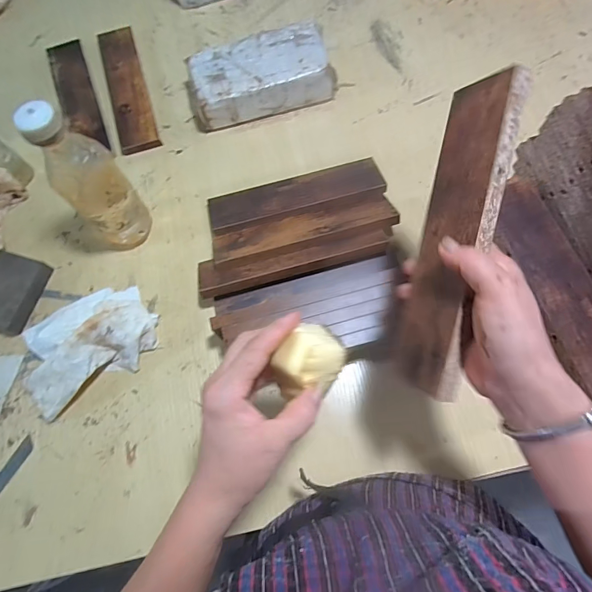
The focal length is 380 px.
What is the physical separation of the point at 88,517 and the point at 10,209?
0.433 metres

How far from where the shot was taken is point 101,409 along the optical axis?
1.517ft

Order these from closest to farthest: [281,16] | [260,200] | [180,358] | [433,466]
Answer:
1. [433,466]
2. [180,358]
3. [260,200]
4. [281,16]

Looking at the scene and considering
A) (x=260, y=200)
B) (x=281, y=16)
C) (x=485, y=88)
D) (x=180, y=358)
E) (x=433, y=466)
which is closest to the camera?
(x=485, y=88)

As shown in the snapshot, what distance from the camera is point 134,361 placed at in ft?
1.531

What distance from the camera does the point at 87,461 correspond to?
0.444 m

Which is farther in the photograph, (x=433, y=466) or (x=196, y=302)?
(x=196, y=302)

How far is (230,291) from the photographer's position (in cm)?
48.5

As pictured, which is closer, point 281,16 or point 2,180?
point 2,180

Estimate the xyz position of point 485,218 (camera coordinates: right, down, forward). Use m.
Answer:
(0.137, -0.056, 0.272)

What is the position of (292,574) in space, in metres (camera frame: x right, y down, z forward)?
(-0.002, 0.166, 0.224)

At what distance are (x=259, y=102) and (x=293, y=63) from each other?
73mm

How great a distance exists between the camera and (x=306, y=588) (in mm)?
212

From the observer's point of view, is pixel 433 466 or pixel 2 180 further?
pixel 2 180

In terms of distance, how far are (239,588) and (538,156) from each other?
1.649ft

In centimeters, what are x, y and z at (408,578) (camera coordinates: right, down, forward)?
(6.1, 15.3, 20.3)

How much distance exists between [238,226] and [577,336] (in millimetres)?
408

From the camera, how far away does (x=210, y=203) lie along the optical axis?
0.524 metres

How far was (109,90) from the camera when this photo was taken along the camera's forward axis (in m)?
0.606

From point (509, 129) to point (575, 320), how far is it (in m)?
0.214

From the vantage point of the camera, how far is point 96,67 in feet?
2.019

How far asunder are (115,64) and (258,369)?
61.6 cm

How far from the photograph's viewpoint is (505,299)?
23.9cm
